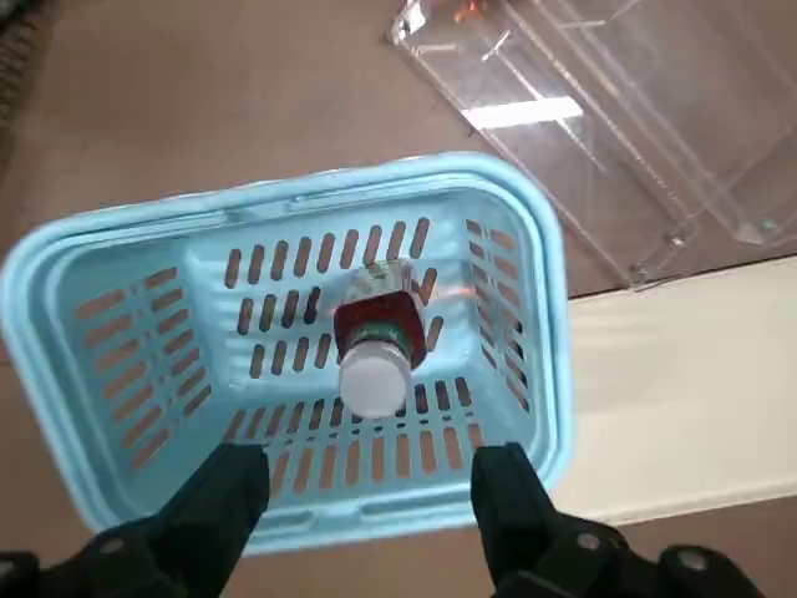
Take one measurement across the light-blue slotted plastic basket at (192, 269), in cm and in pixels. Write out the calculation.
True size ~ 32.0 cm
Edges: (33, 407), (566, 321)
Size in pixels = sqrt((566 - 33)**2 + (407 - 321)**2) = 540 px
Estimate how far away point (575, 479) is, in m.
0.514
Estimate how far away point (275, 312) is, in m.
0.456
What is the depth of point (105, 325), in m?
0.331
